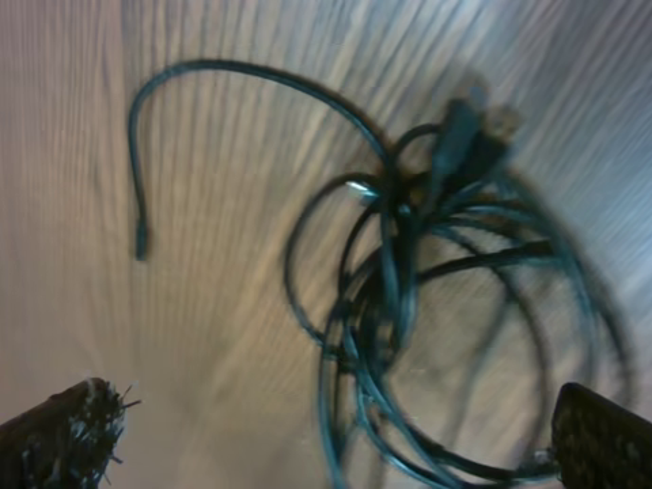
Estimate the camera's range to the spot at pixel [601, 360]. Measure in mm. Somewhere near 219 millimetres.
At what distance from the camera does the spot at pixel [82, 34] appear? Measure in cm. Close to 23.5 centimetres.
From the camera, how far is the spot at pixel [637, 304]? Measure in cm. Depth: 20.0 centimetres.
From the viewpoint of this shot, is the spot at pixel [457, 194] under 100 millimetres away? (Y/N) N
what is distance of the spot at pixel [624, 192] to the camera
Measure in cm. Roughly 17.9 centimetres.
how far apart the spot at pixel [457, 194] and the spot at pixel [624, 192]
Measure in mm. Estimated: 68 millimetres.
